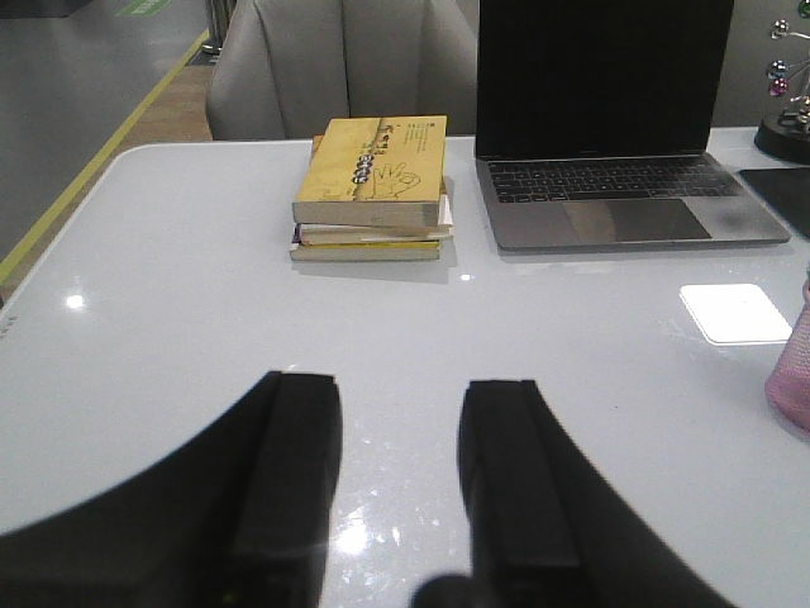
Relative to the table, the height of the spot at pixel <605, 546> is 30 cm.
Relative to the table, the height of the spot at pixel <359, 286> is 0 cm.
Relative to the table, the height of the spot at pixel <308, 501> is 29 cm.
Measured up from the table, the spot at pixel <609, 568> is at 30 cm.
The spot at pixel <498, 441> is 29 cm above the table.
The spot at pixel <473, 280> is 0 cm above the table.
